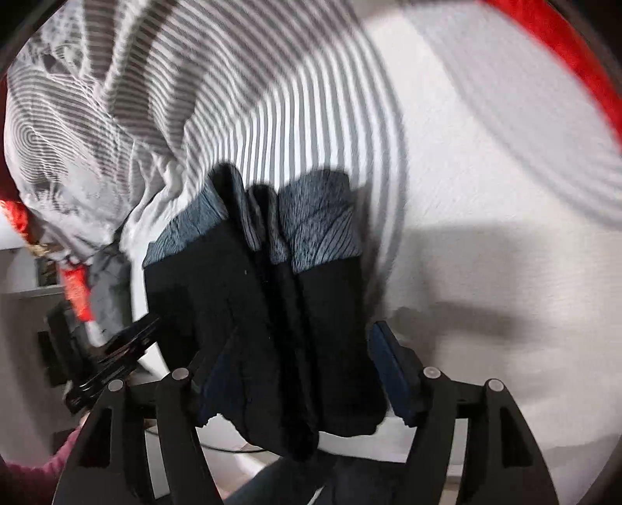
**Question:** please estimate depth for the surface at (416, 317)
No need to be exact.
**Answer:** The depth is 15 centimeters.

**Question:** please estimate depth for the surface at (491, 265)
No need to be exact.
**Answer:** The depth is 11 centimeters.

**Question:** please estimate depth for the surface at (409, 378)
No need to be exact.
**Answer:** The depth is 7 centimeters.

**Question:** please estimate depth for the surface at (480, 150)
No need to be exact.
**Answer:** The depth is 11 centimeters.

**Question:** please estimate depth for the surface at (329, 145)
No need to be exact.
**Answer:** The depth is 19 centimeters.

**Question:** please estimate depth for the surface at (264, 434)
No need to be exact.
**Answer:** The depth is 12 centimeters.

